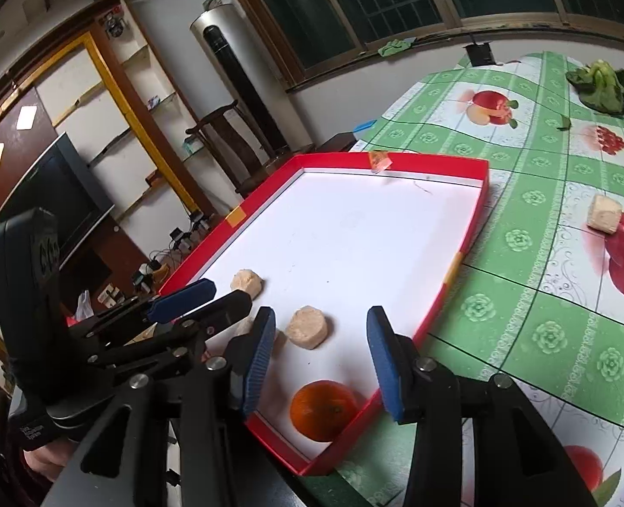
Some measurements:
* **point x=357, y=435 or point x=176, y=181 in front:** point x=357, y=435
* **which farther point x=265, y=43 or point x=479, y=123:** point x=265, y=43
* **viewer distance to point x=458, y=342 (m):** 0.129
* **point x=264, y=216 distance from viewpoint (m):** 0.331
